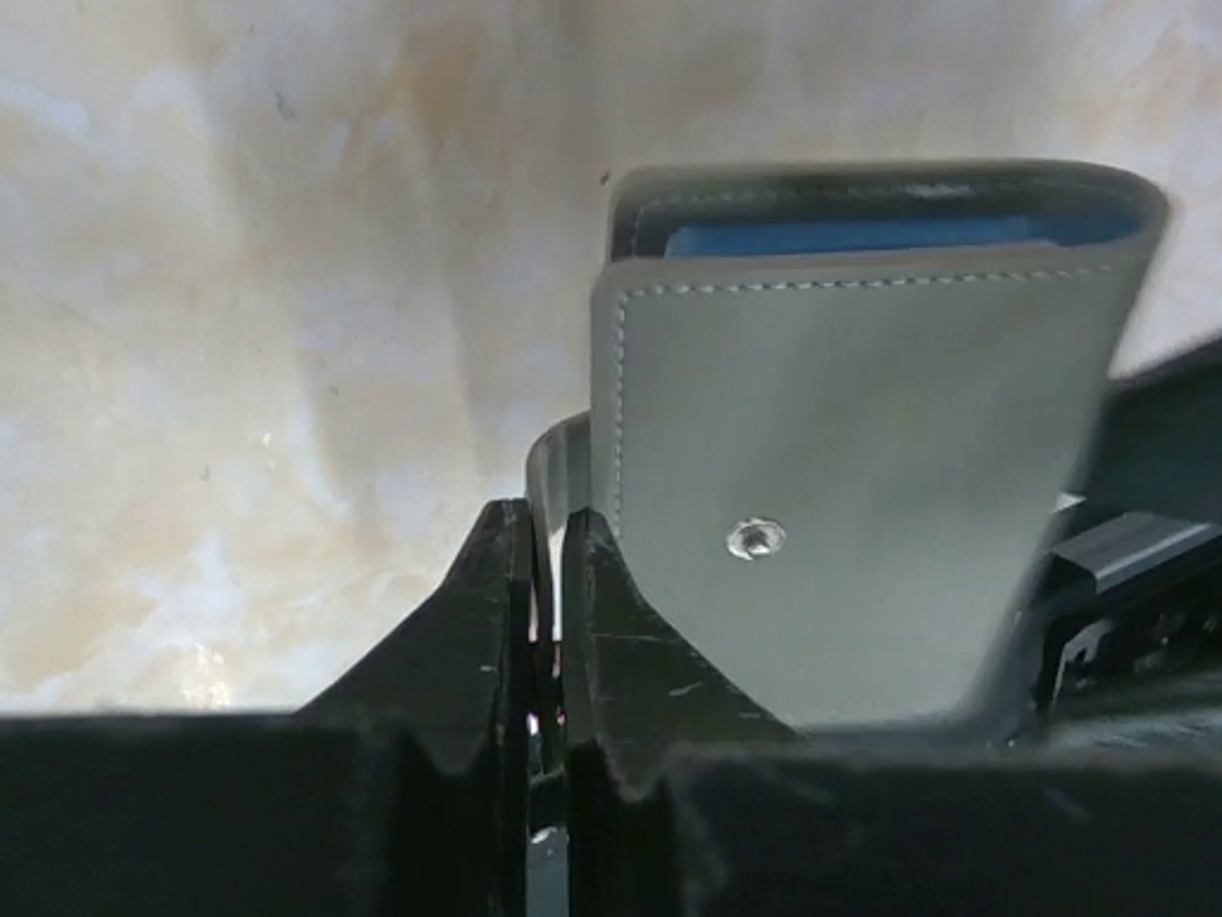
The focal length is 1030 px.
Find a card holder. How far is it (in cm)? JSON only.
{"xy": [861, 320], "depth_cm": 13.3}
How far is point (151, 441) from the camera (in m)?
0.202
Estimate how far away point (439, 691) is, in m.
0.082
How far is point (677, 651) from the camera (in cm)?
9.2
